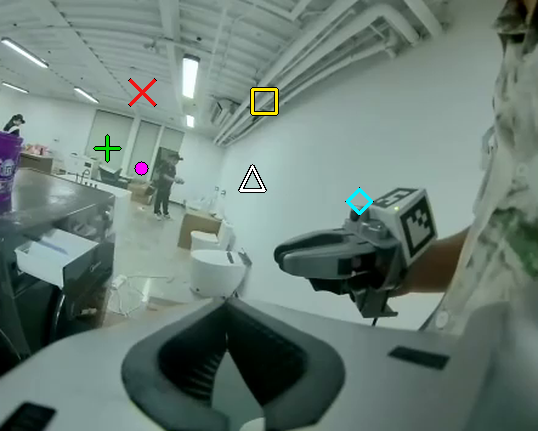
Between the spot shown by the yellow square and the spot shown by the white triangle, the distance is 1.2 m.
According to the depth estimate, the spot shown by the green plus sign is 3.5 m from the camera.
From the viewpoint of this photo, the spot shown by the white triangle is 3.0 m away.
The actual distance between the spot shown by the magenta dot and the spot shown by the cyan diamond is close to 5.0 m.
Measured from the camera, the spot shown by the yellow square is 2.3 m away.
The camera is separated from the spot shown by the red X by 3.1 m.
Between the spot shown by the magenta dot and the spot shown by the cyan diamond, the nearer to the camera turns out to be the spot shown by the cyan diamond.
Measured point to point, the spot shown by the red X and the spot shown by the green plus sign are 1.9 m apart.
